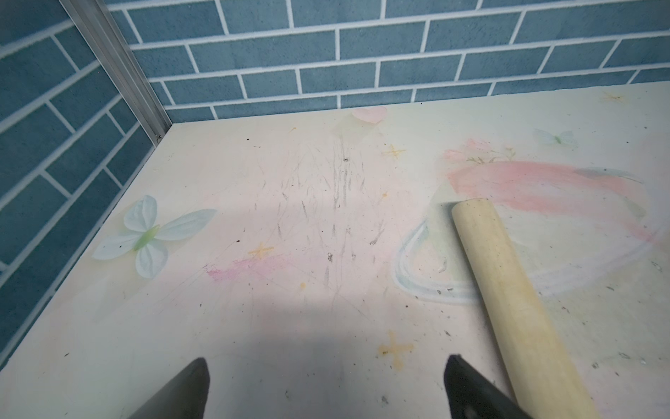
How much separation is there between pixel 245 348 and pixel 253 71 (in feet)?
1.08

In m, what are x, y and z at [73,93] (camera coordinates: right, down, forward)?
(-0.327, -0.136, 0.294)

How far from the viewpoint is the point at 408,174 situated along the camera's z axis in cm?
27.0

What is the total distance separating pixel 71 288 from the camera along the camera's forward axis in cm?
19.6

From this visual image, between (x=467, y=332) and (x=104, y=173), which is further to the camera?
(x=104, y=173)

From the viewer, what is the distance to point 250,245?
21.7 cm

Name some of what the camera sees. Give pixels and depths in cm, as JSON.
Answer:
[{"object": "handle", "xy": [510, 291], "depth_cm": 16.1}]

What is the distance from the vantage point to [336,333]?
16.4cm

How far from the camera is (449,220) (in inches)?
8.93

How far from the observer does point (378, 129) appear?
33.2 cm

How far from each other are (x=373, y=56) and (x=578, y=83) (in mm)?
339

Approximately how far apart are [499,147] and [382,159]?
0.14 metres

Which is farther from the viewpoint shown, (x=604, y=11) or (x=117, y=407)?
(x=604, y=11)

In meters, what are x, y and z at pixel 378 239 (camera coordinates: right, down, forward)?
(0.038, 0.027, 0.215)

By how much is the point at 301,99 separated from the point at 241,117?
9.9cm

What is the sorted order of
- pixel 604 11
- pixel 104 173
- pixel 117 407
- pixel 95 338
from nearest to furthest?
pixel 117 407 → pixel 95 338 → pixel 104 173 → pixel 604 11

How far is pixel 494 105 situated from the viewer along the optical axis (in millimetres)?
357

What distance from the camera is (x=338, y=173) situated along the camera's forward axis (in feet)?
0.91
